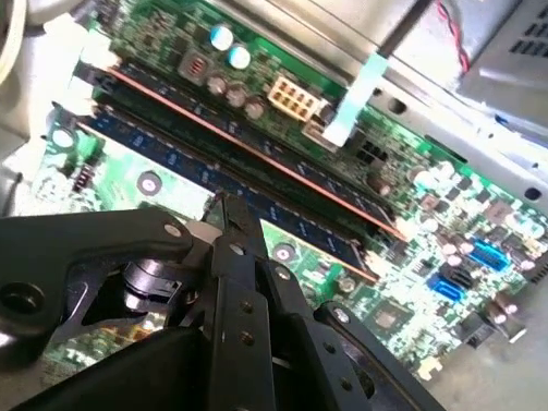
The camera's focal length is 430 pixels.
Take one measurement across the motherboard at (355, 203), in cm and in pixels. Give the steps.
Actual span ≈ 24.1 cm
Endpoints: (72, 85), (537, 279)
Span in the image = √((537 - 72)² + (279 - 85)²) = 504 px
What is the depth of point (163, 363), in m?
0.077
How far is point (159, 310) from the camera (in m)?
0.110
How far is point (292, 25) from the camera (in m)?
0.181
